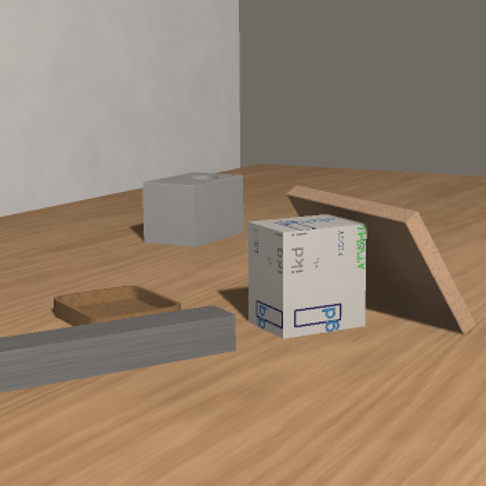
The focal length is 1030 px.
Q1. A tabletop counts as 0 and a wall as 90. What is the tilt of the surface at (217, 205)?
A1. 90 degrees

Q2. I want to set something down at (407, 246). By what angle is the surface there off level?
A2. 58 degrees

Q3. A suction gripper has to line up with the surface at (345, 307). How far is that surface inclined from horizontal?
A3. 90 degrees

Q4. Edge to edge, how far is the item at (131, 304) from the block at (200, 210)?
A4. 7.6 inches

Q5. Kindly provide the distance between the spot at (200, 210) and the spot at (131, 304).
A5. 8.7 inches

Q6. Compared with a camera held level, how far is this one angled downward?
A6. 11 degrees

